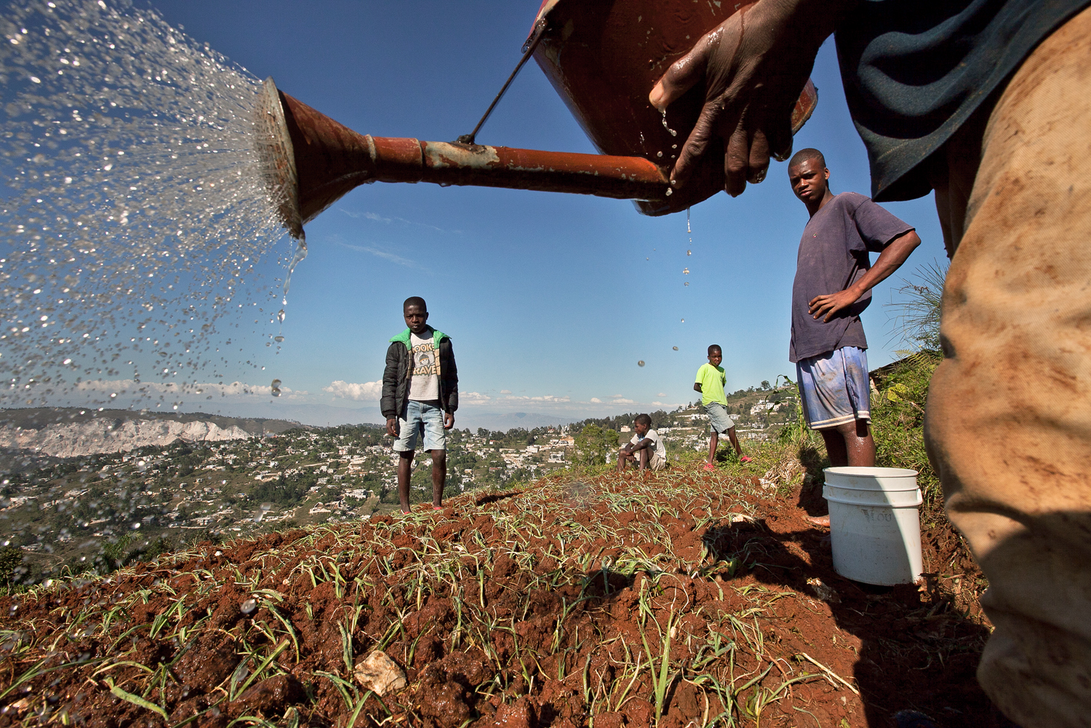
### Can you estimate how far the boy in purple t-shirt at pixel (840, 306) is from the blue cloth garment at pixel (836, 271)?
Approximately 0.19 m.

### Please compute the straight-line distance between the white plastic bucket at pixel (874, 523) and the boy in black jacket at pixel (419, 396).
Approximately 2.41 m.

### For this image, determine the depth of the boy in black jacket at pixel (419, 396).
Approximately 3.34 m.

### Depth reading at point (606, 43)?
Approximately 1.25 m.

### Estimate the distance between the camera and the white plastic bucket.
Approximately 1.81 m.

